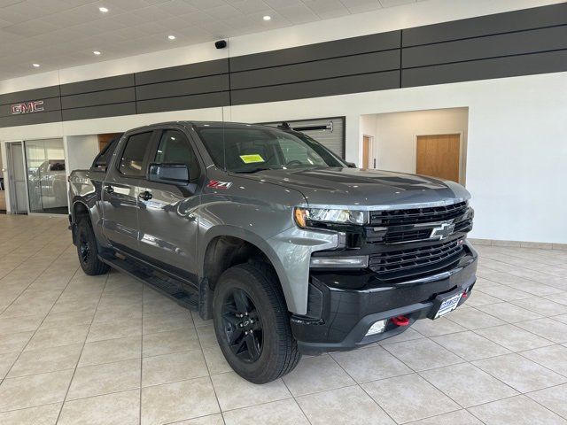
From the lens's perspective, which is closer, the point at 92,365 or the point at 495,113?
the point at 92,365

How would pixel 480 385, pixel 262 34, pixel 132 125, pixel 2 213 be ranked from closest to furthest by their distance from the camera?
pixel 480 385 < pixel 262 34 < pixel 132 125 < pixel 2 213

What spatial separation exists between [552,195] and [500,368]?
4367 mm

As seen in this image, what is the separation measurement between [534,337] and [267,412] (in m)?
2.10

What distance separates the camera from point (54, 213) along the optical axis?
10.3 metres

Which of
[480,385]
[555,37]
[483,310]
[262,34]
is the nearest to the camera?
[480,385]

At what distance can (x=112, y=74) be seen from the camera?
906 centimetres

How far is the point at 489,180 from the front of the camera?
5.97 metres

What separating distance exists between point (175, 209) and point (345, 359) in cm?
151

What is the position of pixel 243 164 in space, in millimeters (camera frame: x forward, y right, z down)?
(2506, -264, -316)

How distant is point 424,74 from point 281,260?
540 centimetres

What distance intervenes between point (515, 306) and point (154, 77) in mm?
8080

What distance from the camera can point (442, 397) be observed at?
2080mm

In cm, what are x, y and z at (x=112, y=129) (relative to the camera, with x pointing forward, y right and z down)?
(913, -407, -198)

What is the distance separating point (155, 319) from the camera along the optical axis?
3191 millimetres

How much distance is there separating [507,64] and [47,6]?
7.07 meters

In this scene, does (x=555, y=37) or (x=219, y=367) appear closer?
(x=219, y=367)

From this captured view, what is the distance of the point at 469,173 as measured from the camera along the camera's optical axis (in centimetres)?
611

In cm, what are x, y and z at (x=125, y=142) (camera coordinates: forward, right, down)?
(359, -148, -66)

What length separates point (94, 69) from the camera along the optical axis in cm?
930

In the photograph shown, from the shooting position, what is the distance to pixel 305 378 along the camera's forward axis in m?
2.28

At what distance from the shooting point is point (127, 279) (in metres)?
4.31

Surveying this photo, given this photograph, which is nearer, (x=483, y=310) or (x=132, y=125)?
(x=483, y=310)
